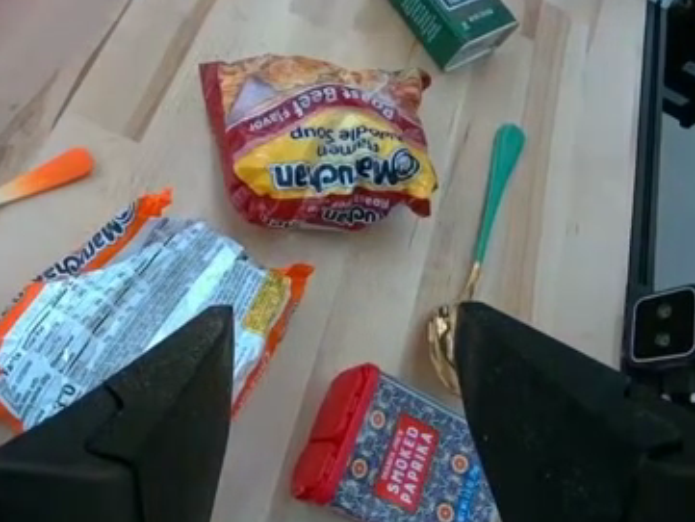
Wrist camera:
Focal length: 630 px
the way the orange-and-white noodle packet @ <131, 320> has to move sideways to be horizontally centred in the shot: right.
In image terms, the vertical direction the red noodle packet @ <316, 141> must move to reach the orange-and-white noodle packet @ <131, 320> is down.
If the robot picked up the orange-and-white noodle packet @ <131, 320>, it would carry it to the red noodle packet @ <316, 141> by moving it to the right in the frame.
